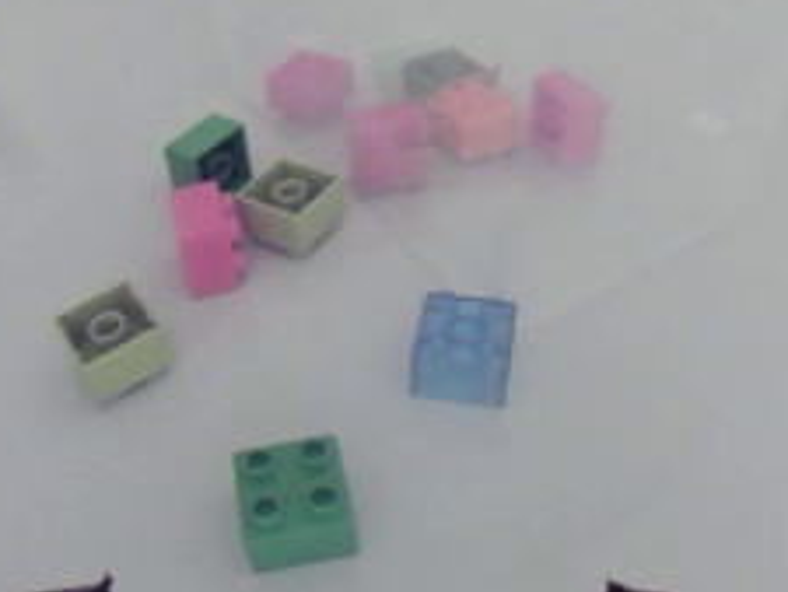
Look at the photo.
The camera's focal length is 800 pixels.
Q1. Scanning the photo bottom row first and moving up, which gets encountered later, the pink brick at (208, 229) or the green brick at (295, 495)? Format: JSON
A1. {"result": "the pink brick"}

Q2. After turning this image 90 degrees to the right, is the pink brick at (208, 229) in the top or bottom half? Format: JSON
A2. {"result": "top"}

